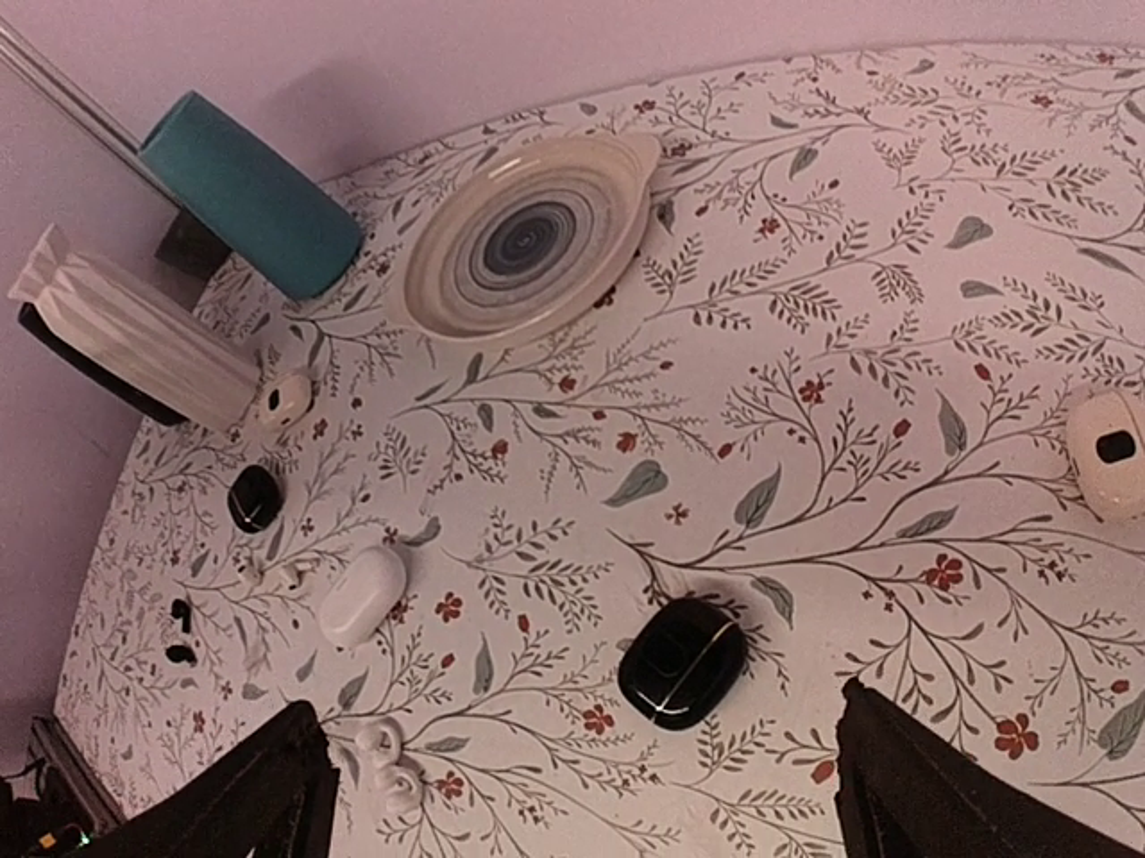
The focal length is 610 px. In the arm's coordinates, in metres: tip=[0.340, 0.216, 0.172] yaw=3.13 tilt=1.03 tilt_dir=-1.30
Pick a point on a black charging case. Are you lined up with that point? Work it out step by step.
Black charging case: pixel (686, 660)
Going straight down, the gripper lands at: (754, 731)
Offset right in the image ≈ -0.020 m
Offset up in the image ≈ 0.032 m
Image right, in the arm's axes = (cos(yaw), sin(yaw)) = (cos(3.13), sin(3.13)) = (-1.000, 0.012)
Image up, in the arm's axes = (-sin(yaw), cos(yaw)) = (-0.012, -1.000)
Move = offset right * image right + offset up * image up = -0.020 * (-1.000, 0.012) + 0.032 * (-0.012, -1.000) = (0.020, -0.032) m
New position = tip + move = (0.340, 0.216) + (0.020, -0.032) = (0.360, 0.184) m
Length of the move = sqrt(0.020^2 + (-0.032)^2) = 0.038 m
Lined up (within 0.02 m)? 0.038 >= 0.02, so no
